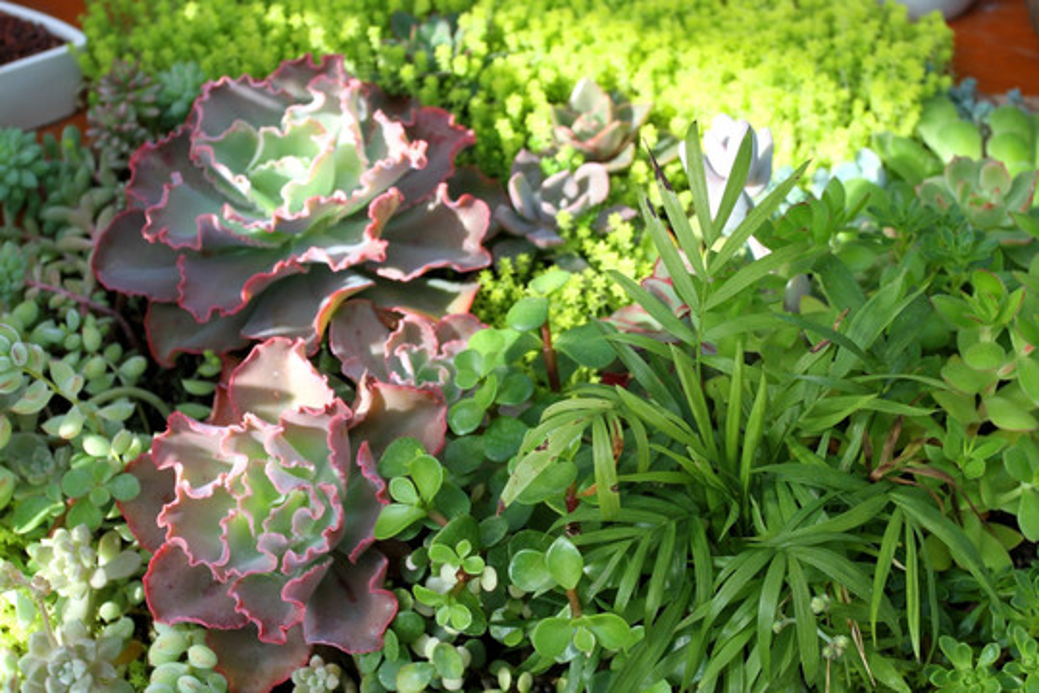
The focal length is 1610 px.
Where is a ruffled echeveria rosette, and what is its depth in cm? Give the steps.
Location: (293, 210)
Endpoints: (93, 260), (451, 176)
Apparent size = sqrt((451 - 93)**2 + (260 - 176)**2) = 368 px
True size ~ 17.5 cm
Depth = focal length * true size / apparent size = 1610 * 17.5 / 368 = 76.6 cm
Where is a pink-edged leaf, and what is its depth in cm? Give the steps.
Location: (303, 305)
Endpoints: (241, 332), (370, 278)
Apparent size = sqrt((370 - 241)**2 + (332 - 278)**2) = 140 px
True size ~ 6.5 cm
Depth = focal length * true size / apparent size = 1610 * 6.5 / 140 = 74.8 cm
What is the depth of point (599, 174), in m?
0.799
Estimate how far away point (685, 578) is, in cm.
64.6
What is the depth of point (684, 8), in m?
0.901
